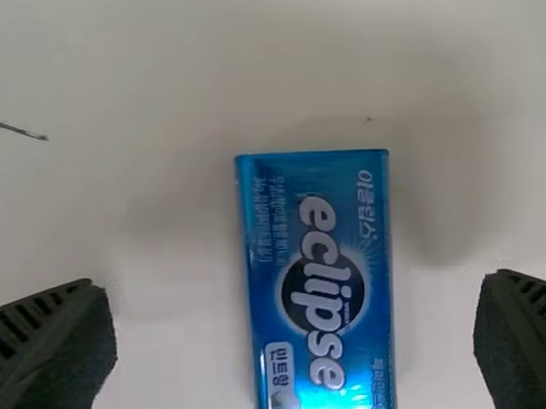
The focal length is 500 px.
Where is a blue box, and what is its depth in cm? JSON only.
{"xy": [312, 205], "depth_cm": 12.1}
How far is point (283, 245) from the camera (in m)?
0.121
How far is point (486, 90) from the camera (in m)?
0.141
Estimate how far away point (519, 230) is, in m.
0.149
